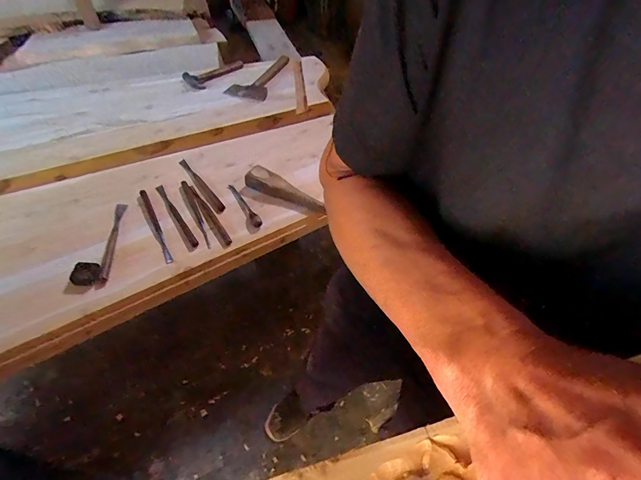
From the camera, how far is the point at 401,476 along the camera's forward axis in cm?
19.0

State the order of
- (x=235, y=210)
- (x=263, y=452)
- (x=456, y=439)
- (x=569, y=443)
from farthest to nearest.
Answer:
(x=263, y=452) → (x=235, y=210) → (x=456, y=439) → (x=569, y=443)

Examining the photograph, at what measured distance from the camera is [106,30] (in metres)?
1.685

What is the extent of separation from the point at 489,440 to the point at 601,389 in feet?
0.163

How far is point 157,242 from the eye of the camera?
0.914 metres

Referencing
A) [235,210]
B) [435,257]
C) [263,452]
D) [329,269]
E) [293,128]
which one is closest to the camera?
[435,257]

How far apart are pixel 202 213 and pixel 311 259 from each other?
65.3 centimetres

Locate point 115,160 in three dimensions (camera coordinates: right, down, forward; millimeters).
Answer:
(-640, -249, 1125)

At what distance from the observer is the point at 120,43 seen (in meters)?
1.647

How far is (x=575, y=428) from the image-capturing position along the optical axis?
12.3cm

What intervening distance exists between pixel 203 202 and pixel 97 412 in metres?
0.867

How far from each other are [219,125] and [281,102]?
1.022ft

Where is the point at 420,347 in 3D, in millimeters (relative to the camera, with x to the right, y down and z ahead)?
(58, 63, 210)

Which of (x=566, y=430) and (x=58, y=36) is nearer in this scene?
(x=566, y=430)

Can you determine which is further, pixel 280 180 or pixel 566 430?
pixel 280 180

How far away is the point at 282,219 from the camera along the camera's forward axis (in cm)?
100.2

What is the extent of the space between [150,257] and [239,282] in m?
0.604

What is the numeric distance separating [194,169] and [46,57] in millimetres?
1282

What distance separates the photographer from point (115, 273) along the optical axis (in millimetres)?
850

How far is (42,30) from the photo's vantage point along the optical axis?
1.693m

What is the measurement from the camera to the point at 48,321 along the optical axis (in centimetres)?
77.5

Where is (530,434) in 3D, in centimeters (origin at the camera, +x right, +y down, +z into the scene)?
(7.9, 7.3, 13.6)

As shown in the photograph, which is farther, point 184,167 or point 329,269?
point 329,269
